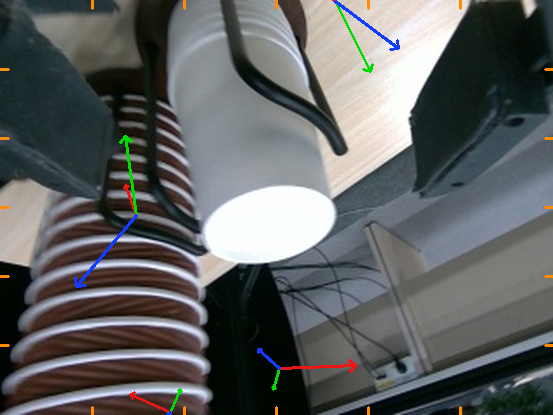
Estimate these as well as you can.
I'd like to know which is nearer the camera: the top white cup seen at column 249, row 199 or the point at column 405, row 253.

the top white cup seen at column 249, row 199

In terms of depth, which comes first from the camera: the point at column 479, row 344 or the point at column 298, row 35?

the point at column 298, row 35

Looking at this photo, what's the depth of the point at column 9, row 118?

around 2.7 in

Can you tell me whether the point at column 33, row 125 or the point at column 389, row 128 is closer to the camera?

the point at column 33, row 125

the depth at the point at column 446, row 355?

around 51.2 in

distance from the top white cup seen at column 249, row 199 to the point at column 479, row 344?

around 54.9 in

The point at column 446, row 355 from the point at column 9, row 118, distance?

around 58.9 in

